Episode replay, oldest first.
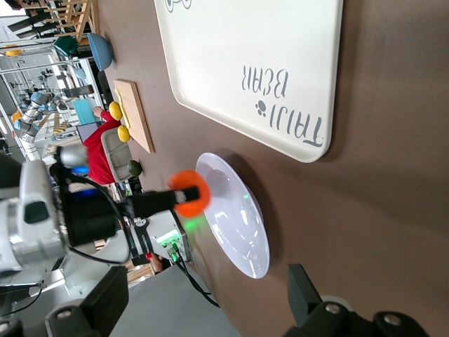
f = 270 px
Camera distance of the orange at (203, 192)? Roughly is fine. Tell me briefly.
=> It's about 45 cm away.
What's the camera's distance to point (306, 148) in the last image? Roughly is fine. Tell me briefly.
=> I'd estimate 28 cm.
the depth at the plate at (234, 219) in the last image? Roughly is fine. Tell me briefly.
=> About 49 cm.
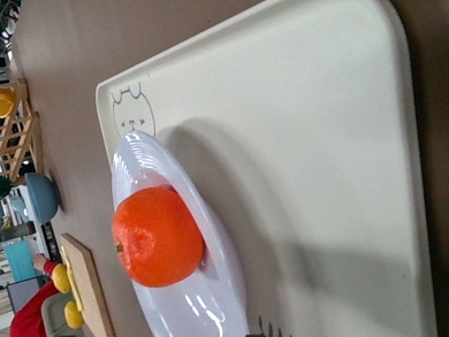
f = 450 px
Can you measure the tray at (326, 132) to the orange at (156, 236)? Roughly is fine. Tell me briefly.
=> Close to 15 cm.
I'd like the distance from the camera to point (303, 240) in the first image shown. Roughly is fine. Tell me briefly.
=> Estimated at 34 cm.
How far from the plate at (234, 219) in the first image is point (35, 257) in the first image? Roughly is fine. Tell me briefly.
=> It comes to 30 cm.
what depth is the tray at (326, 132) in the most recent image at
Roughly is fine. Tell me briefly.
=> It's 20 cm away.
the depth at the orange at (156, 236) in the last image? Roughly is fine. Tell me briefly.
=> The depth is 29 cm.
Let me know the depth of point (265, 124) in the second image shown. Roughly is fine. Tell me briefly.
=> Its depth is about 23 cm.
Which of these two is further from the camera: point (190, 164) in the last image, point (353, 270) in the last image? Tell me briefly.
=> The farther one is point (190, 164) in the last image.
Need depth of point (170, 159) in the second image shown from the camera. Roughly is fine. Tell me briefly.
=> Depth: 25 cm.
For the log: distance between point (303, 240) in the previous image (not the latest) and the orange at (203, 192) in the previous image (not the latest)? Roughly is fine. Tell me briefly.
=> Roughly 18 cm in a straight line.
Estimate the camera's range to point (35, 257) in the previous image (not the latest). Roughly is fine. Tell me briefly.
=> Looks like 30 cm.
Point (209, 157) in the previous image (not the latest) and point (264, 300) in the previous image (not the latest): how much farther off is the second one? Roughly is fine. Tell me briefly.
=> Close to 9 cm.
